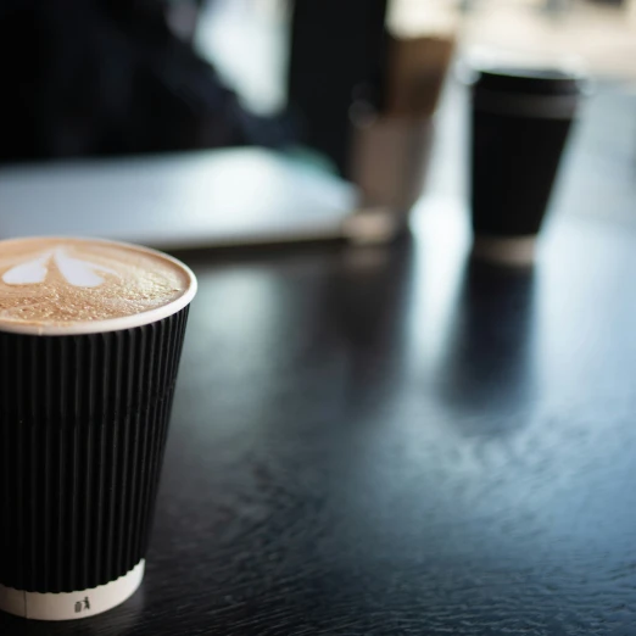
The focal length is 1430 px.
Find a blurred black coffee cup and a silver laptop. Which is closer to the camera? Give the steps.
Blurred black coffee cup: pixel (517, 152), depth ≈ 91.6 cm
Silver laptop: pixel (157, 199), depth ≈ 102.8 cm
Comparison: 91.6 < 102.8
Closer to the camera: blurred black coffee cup
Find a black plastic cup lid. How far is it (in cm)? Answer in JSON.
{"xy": [525, 74], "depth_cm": 91.6}
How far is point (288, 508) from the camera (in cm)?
61.5
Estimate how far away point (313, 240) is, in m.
0.97
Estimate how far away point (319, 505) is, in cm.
61.9
